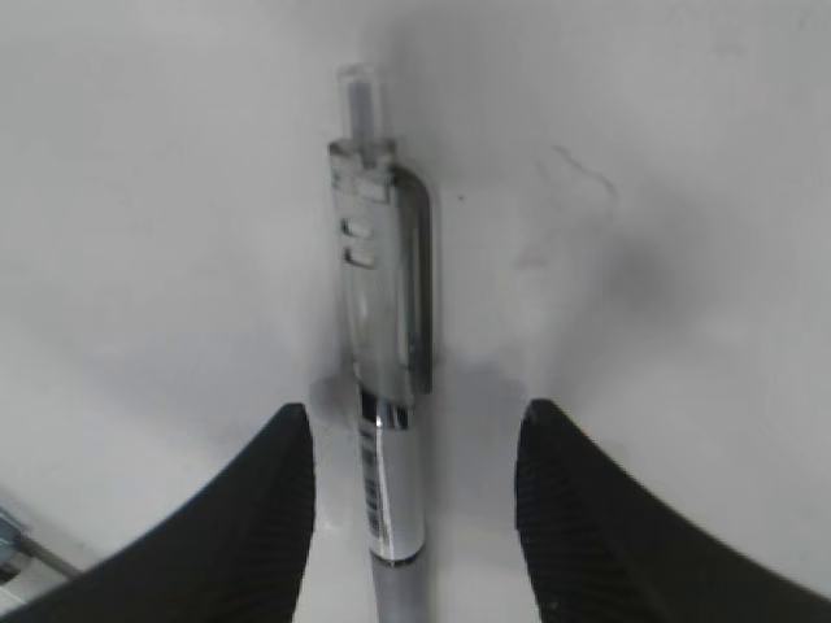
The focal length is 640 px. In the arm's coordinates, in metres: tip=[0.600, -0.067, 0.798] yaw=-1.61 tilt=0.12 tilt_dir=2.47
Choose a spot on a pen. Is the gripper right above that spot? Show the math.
Pen: at (388, 390)
Where the gripper would land: (411, 420)
Error right in the image ~ -0.004 m
Error up in the image ~ 0.010 m
Image right, in the arm's axes = (cos(yaw), sin(yaw)) = (cos(-1.61), sin(-1.61)) = (-0.039, -0.999)
Image up, in the arm's axes = (-sin(yaw), cos(yaw)) = (0.999, -0.039)
Move = error right * image right + error up * image up = -0.004 * (-0.039, -0.999) + 0.010 * (0.999, -0.039) = (0.010, 0.004) m
Target = tip + move = (0.600, -0.067) + (0.010, 0.004) = (0.610, -0.063) m
Length of the move = sqrt(0.010**2 + 0.004**2) = 0.011 m
Lined up (within 0.02 m)? 0.011 < 0.02, so yes
